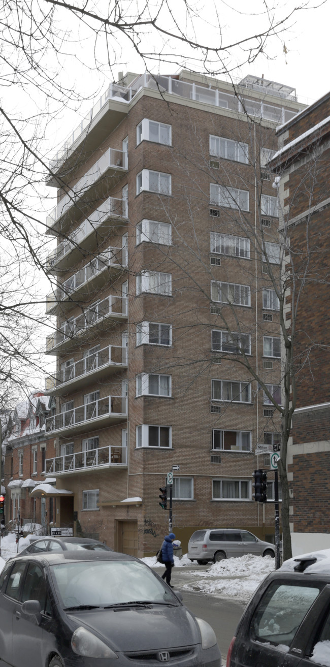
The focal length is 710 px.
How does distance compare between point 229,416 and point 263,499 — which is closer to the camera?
point 263,499

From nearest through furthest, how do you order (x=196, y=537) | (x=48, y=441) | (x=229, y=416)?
1. (x=196, y=537)
2. (x=229, y=416)
3. (x=48, y=441)

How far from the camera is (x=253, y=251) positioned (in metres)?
35.1

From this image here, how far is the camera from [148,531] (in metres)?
32.9

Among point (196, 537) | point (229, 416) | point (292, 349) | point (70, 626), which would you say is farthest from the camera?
point (229, 416)

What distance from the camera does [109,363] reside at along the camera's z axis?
35062mm

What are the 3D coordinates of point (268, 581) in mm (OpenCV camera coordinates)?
(667, 1594, 4535)

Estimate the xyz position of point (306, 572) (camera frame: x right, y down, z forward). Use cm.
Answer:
(84, 141, 416)

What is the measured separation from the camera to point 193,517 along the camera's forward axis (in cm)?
3416

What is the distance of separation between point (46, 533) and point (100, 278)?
1979 centimetres

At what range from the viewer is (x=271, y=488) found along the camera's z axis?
37844 mm

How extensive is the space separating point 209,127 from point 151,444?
17.4 meters

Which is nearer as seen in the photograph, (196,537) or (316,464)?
(316,464)

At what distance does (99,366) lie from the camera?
37062 mm

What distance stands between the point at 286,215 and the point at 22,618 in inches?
615

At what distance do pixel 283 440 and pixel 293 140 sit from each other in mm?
8586

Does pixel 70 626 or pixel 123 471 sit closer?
pixel 70 626

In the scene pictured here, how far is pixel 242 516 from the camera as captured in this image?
35.8 metres

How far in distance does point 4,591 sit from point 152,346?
2588cm

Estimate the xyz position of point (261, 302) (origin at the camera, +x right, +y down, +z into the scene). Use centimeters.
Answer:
(528, -169, 3853)

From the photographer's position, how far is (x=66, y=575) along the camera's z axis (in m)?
7.28

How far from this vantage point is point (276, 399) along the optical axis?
117 feet

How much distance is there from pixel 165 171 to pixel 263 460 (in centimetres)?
1592
